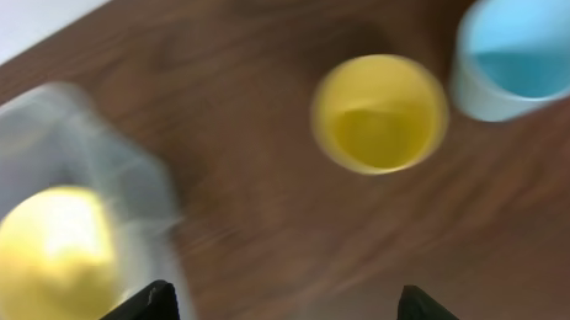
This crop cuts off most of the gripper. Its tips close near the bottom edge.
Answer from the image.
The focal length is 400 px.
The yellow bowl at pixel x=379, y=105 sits 0.258 meters from the gripper's fingertips.
